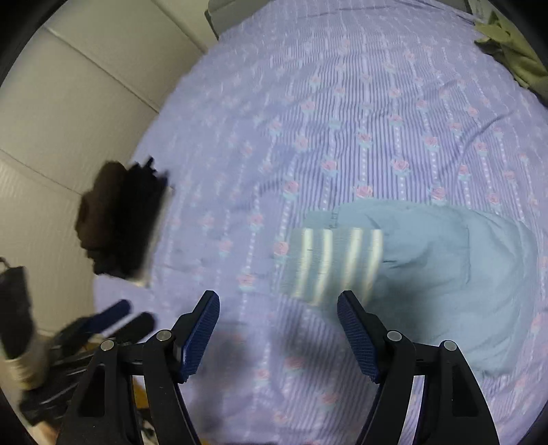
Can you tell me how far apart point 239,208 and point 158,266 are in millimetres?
233

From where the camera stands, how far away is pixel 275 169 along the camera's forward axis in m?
0.309

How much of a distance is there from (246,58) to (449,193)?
73.6 cm

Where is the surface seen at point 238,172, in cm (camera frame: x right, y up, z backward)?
(-6.6, 10.8, -34.6)

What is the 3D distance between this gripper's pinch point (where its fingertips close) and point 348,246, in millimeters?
133

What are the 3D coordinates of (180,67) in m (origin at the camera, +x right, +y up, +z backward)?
(-0.862, 1.503, -1.302)

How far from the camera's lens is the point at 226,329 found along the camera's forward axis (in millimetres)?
280

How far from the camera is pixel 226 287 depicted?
0.973ft

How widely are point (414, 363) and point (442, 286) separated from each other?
18.2cm

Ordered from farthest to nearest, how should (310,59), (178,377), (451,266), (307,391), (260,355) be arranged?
1. (310,59)
2. (260,355)
3. (307,391)
4. (451,266)
5. (178,377)

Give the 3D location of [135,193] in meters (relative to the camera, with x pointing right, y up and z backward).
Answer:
(-0.310, 0.091, -0.384)

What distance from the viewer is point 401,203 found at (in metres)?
0.220

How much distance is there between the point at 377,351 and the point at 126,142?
1680mm

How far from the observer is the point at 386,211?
0.740 feet

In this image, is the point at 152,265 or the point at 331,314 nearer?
the point at 331,314

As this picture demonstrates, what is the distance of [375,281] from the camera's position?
0.205m

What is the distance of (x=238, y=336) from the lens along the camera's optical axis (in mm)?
267

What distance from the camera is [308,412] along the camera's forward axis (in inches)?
7.56

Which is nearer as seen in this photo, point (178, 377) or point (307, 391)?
point (178, 377)

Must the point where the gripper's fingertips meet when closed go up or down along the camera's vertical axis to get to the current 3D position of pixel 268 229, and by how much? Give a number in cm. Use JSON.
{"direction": "up", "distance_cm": 4.4}

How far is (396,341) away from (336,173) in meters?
0.237

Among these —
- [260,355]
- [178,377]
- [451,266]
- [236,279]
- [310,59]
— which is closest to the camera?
[178,377]

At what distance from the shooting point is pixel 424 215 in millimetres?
203

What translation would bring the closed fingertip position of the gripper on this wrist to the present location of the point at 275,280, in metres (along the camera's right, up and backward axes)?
(-0.003, -0.020, -0.134)

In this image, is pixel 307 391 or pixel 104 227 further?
pixel 104 227

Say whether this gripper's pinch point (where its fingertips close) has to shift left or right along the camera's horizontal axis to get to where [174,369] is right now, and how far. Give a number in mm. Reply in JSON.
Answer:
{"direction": "left", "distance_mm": 37}

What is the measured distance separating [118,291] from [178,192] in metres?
0.371
